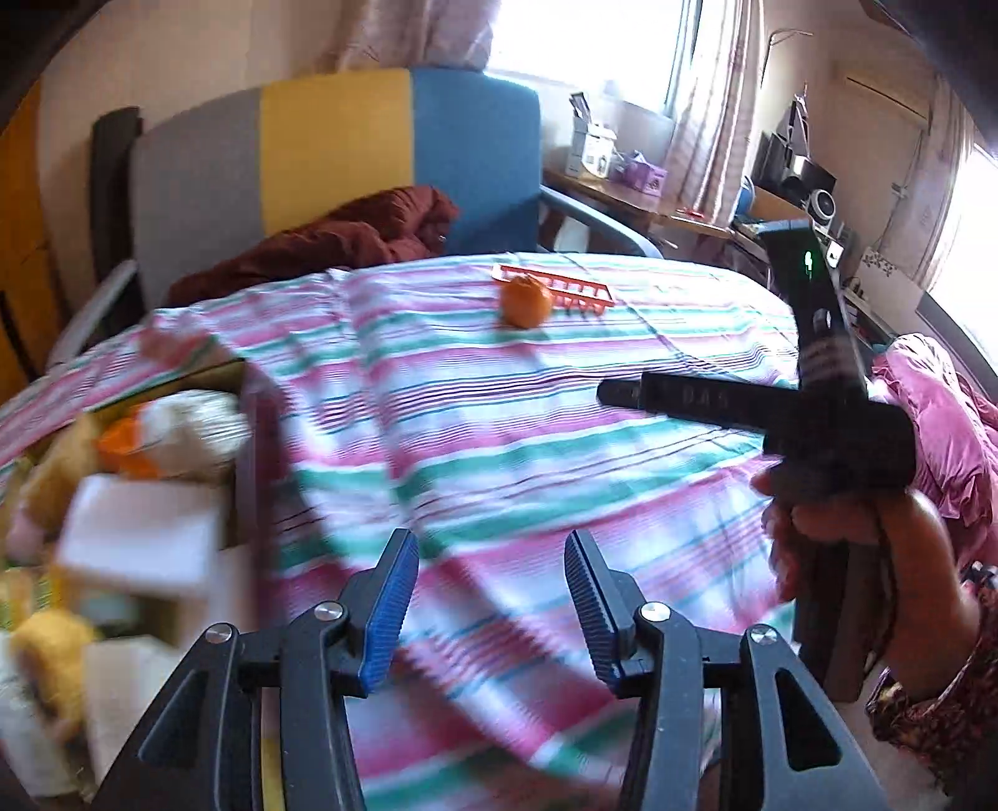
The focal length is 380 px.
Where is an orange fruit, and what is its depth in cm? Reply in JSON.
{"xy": [524, 299], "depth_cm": 34.1}
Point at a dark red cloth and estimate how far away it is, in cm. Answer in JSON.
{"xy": [390, 226], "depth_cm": 59.9}
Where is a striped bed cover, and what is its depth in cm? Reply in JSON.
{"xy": [431, 418], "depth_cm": 25.9}
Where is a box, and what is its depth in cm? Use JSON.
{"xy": [591, 153], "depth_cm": 102.8}
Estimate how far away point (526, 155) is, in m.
0.85
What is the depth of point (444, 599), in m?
0.18
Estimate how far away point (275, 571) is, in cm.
17.0
